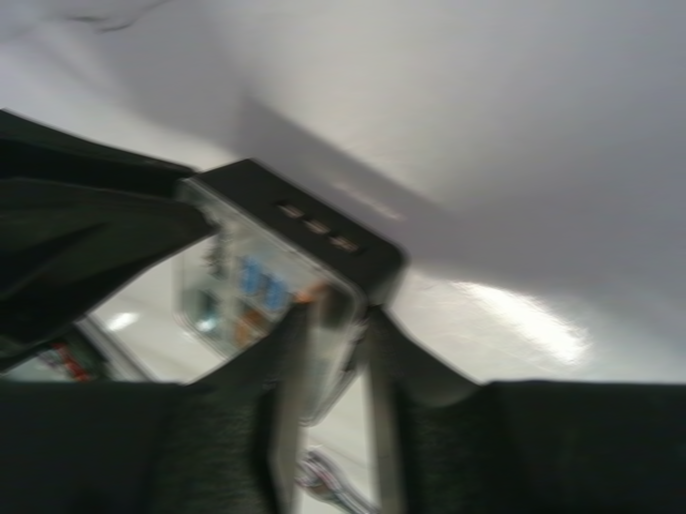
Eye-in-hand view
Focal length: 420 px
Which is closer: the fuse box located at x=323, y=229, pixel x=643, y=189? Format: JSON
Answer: {"result": "pixel x=643, y=189"}
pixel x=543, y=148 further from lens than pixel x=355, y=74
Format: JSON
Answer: {"result": false}
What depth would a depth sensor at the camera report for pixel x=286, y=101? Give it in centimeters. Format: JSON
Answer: {"result_cm": 15.9}
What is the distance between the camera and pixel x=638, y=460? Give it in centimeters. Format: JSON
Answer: {"result_cm": 3.0}
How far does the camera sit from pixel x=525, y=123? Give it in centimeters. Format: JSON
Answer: {"result_cm": 11.6}
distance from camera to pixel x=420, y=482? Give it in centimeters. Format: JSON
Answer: {"result_cm": 5.7}
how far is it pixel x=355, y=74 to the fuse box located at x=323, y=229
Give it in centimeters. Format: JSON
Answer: {"result_cm": 5.4}
